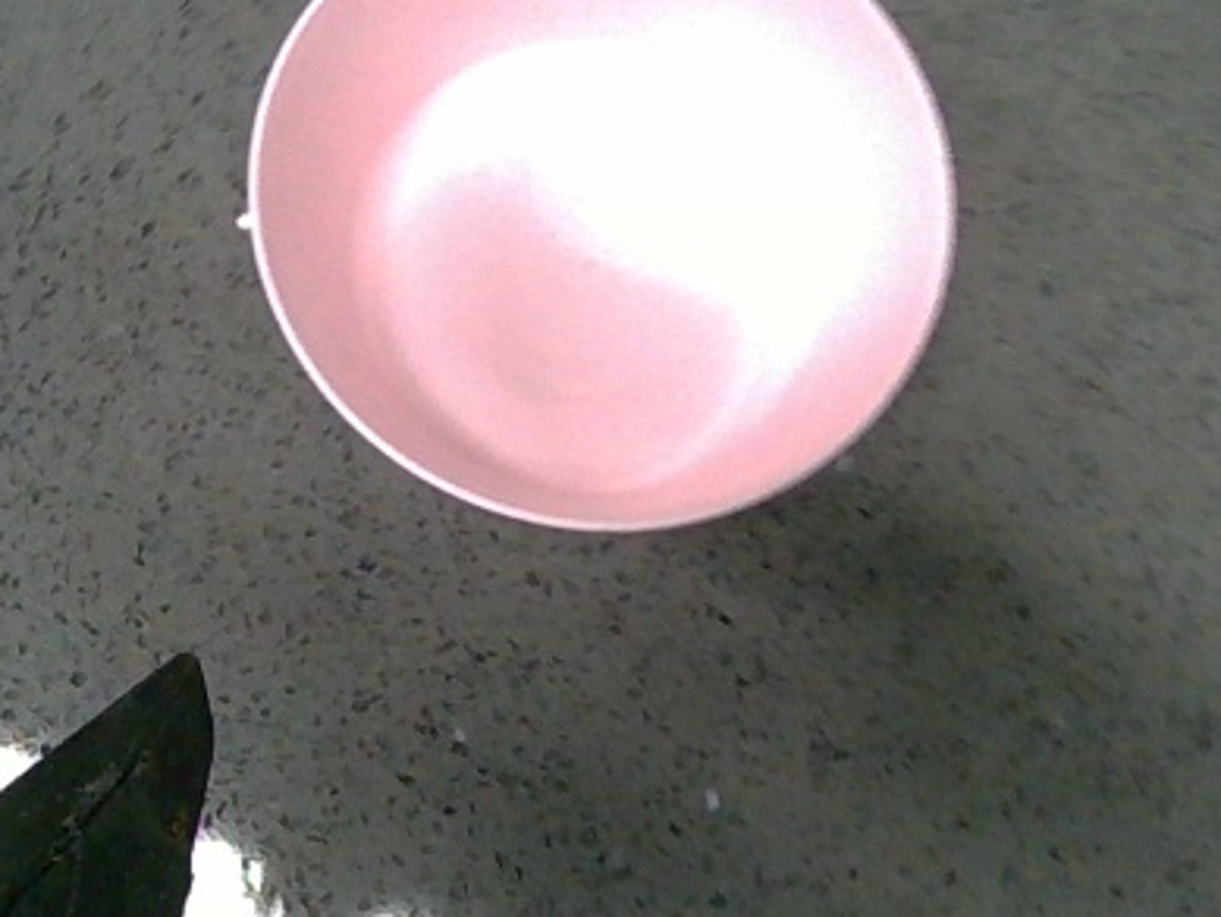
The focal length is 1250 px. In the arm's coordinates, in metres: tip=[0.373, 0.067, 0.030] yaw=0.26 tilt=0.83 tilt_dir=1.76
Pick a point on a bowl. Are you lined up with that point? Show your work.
Bowl: pixel (604, 211)
Going straight down, the gripper lands at: (569, 746)
Error right in the image ≈ 0.004 m
Error up in the image ≈ 0.105 m
Image right, in the arm's axes = (cos(yaw), sin(yaw)) = (cos(0.26), sin(0.26)) = (0.966, 0.257)
Image up, in the arm's axes = (-sin(yaw), cos(yaw)) = (-0.257, 0.966)
Move = error right · image right + error up · image up = 0.004 · (0.966, 0.257) + 0.105 · (-0.257, 0.966) = (-0.023, 0.102) m
Goal = tip + move = (0.373, 0.067) + (-0.023, 0.102) = (0.350, 0.169) m
Length of the move = √((-0.023)² + 0.102²) = 0.105 m
Lined up (within 0.02 m)? 0.105 ≥ 0.02, so no
